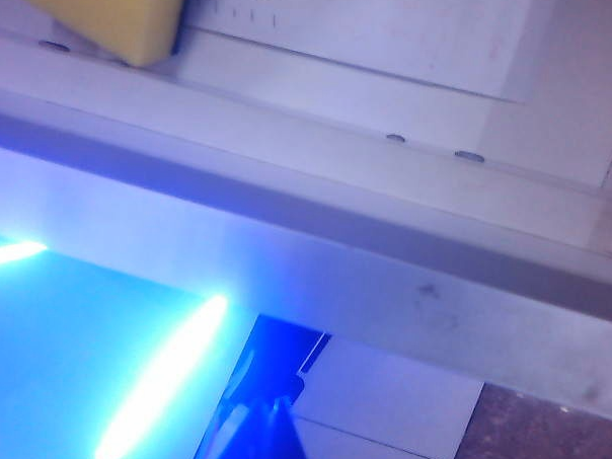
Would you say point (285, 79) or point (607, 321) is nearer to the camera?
point (607, 321)

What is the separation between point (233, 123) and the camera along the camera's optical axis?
0.189m

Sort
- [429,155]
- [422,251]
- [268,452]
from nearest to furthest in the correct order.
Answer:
[268,452] < [422,251] < [429,155]

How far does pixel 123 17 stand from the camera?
0.195 meters

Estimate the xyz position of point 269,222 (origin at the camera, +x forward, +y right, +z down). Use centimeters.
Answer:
(9.8, -0.8, -0.2)

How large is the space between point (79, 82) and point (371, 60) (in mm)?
128

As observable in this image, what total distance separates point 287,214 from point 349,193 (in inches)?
2.18

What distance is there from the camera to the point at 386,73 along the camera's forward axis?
0.703ft

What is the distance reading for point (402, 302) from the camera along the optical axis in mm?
95

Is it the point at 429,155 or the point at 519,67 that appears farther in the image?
the point at 519,67

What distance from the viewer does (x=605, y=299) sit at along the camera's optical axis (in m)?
0.107

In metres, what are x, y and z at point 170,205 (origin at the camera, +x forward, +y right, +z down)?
(0.098, -0.029, -0.005)

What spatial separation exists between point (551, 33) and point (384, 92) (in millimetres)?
76

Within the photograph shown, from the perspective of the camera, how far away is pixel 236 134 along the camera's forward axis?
0.188m

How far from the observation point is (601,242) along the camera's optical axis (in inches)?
6.31

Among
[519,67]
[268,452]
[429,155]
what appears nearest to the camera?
[268,452]

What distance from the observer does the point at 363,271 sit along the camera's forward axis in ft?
0.312

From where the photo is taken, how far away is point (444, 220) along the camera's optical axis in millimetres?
155

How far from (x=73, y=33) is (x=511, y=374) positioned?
9.63 inches

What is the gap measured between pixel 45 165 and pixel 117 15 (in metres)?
0.124

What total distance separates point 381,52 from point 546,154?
0.294 feet

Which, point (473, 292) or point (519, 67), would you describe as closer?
point (473, 292)

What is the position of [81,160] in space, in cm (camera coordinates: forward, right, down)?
(10.9, -5.3, -1.6)
